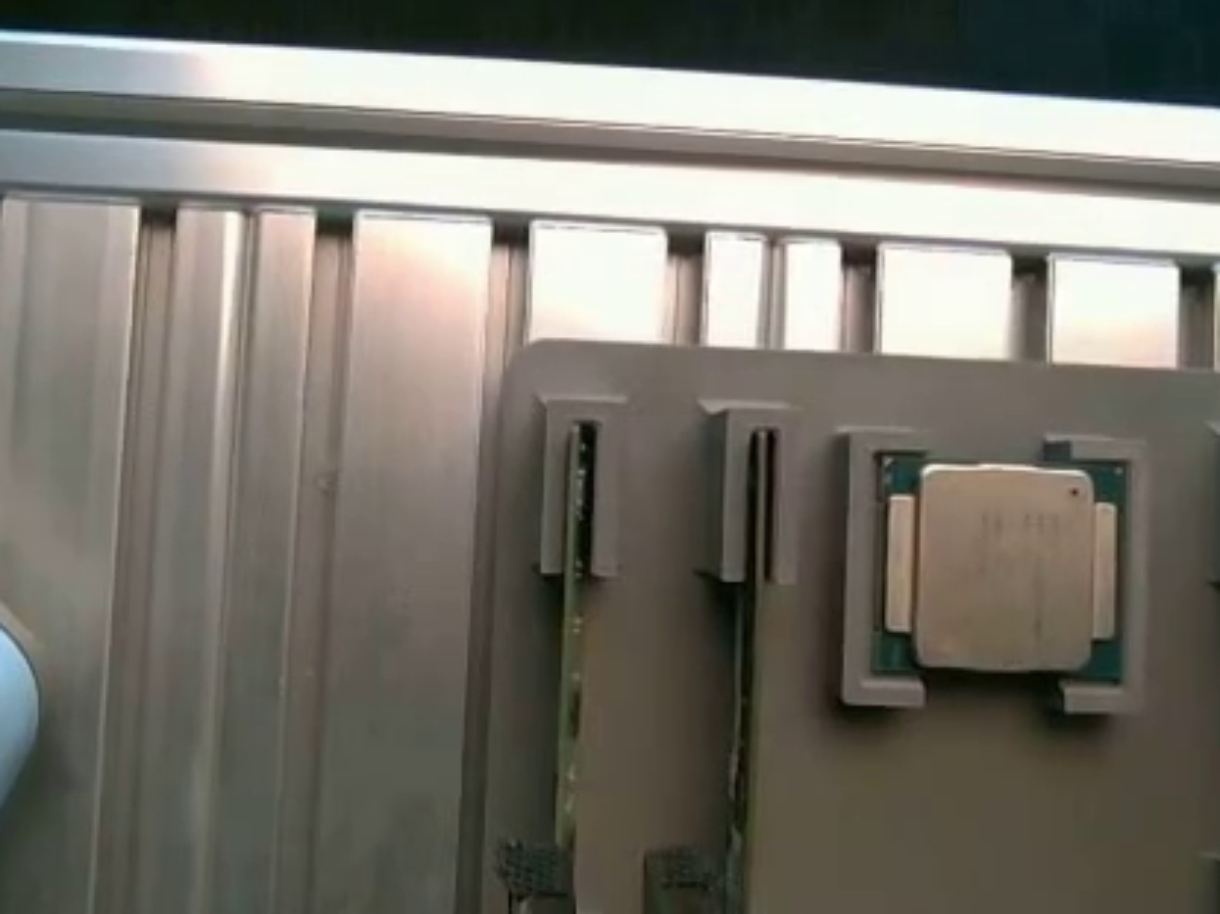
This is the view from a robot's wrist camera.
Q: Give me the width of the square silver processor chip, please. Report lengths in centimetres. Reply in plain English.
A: I'd put it at 3.7 centimetres.
